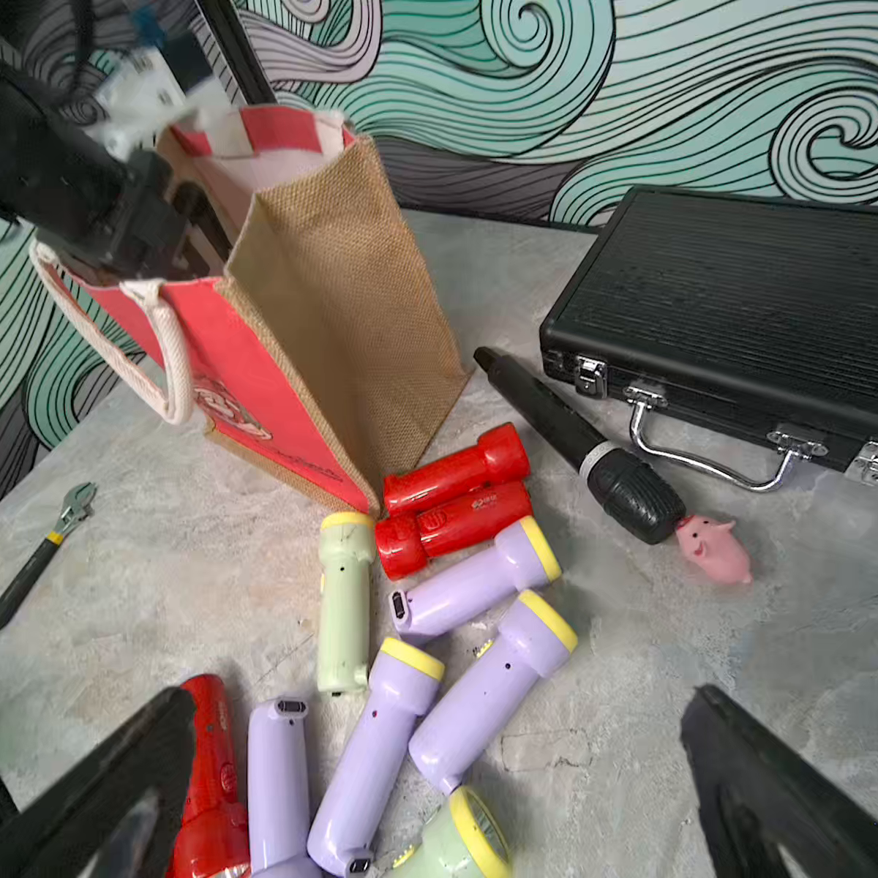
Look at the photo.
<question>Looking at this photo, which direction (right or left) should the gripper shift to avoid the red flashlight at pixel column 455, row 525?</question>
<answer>Left</answer>
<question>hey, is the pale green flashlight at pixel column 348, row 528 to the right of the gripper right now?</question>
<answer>No</answer>
